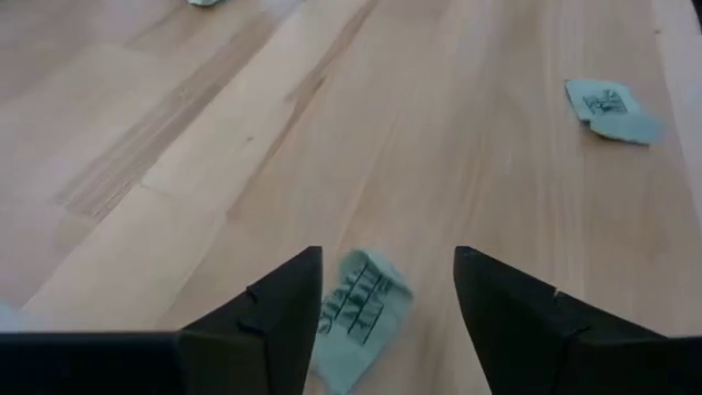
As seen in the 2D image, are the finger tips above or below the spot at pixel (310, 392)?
above
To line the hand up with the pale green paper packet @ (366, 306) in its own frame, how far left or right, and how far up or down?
left: 6 mm, down: 21 mm
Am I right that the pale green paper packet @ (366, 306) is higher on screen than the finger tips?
no
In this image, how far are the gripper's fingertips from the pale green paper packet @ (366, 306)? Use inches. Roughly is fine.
roughly 1 inch
